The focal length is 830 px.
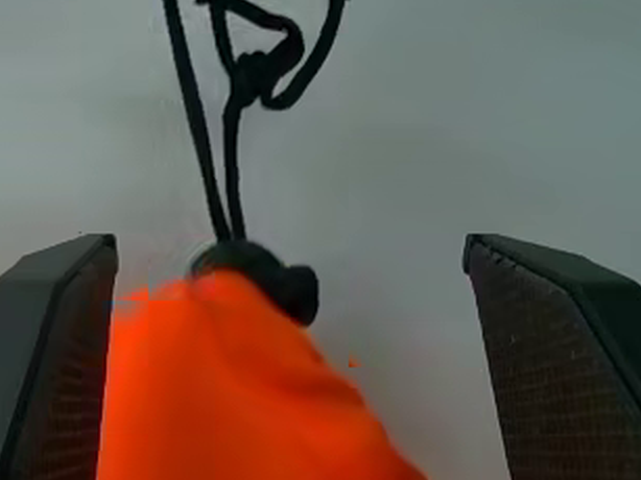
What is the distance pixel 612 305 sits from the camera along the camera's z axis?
0.259 ft

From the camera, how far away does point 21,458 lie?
0.062m

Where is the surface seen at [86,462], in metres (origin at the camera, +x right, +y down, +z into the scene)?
(-0.024, 0.022, 0.082)

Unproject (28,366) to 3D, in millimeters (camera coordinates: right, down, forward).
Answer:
(-24, 11, 66)

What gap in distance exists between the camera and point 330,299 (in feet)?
0.469

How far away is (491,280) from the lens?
0.102m

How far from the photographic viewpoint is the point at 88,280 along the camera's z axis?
8.8 centimetres

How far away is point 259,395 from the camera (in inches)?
4.89

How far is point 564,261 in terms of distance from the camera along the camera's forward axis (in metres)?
0.092

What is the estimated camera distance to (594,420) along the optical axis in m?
0.076

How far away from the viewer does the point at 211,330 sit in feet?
0.415
